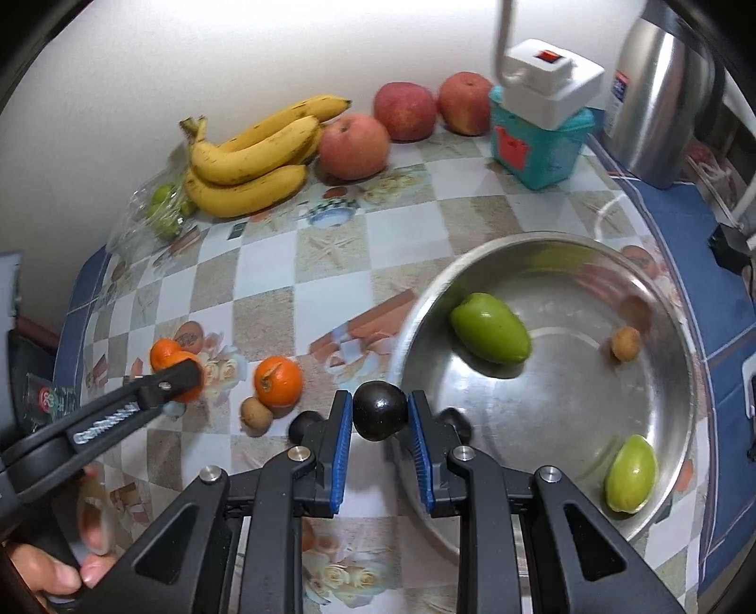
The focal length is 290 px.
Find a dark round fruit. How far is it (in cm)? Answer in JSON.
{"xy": [380, 417], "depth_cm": 11.9}
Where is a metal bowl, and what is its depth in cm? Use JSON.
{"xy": [425, 302], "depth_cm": 17.8}
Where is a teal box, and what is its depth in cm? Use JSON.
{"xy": [534, 141], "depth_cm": 17.9}
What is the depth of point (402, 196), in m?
0.252
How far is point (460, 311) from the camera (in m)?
0.174
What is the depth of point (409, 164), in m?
0.269
